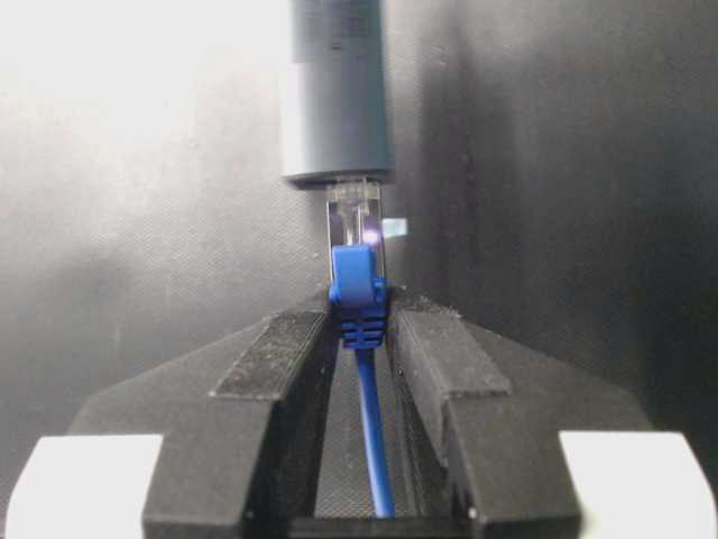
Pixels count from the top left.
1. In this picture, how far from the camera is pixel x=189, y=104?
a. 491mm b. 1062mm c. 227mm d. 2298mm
c.
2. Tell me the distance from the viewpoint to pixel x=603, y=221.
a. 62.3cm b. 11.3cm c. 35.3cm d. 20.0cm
d.
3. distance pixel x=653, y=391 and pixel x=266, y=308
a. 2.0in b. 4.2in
b.
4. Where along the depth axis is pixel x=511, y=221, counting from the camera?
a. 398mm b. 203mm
b.
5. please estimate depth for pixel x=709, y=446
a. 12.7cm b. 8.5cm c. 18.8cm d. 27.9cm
c.
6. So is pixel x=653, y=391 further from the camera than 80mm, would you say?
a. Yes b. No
a.
